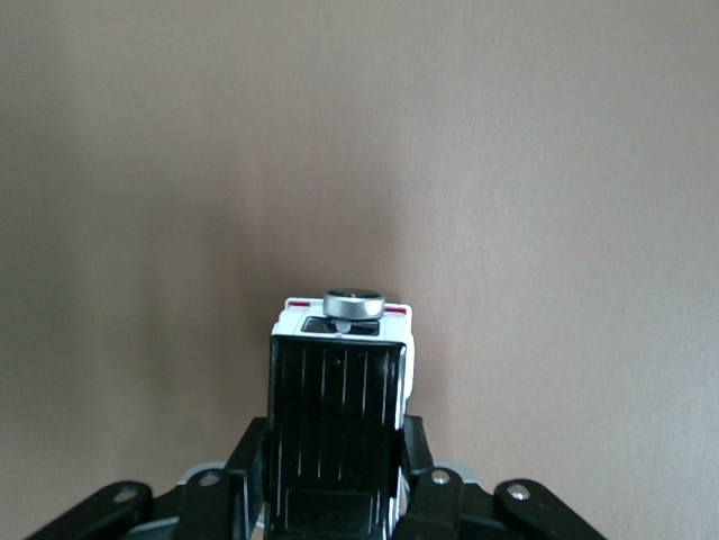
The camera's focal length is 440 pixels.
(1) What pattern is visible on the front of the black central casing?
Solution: Vertical ridges or lines
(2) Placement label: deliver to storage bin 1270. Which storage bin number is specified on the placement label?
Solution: The label specifies storage bin 1270.
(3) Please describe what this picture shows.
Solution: The picture shows a black and white mechanical device with a silver round piece on top and black jointed arms on either side, in front of a plain beige surface.
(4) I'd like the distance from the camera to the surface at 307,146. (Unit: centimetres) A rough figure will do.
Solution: about 18 cm
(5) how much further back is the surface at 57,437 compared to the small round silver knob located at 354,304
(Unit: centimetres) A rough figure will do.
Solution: about 5 cm
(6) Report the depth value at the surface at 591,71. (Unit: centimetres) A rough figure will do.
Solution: about 17 cm
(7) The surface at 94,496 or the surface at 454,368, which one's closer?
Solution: the surface at 94,496
